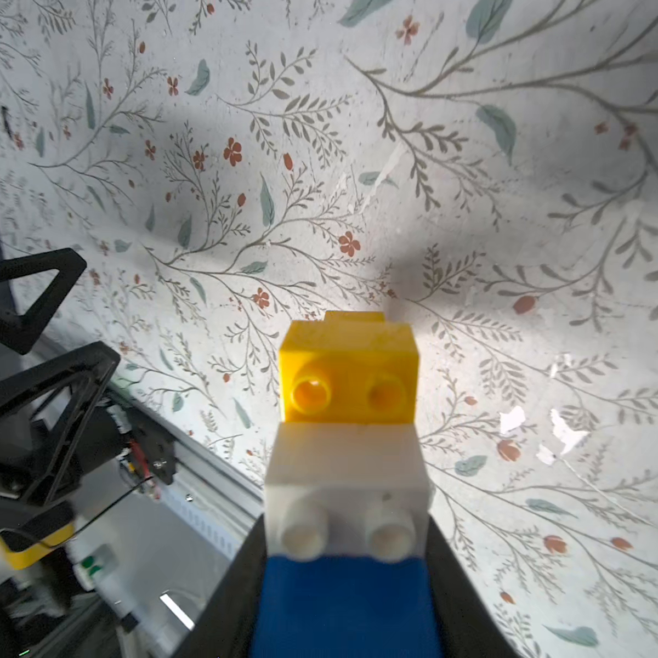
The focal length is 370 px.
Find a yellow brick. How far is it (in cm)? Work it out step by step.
Pixel: (349, 357)
Edges: (280, 366), (417, 368)
Apparent span = √((417 − 280)² + (368 − 366)²) = 137 px
Actual span ≈ 3.2 cm
Depth = focal length × actual span / apparent span = 370 × 3.2 / 137 = 8.6 cm
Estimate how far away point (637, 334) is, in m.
0.161
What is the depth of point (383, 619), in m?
0.062
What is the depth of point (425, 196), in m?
0.192
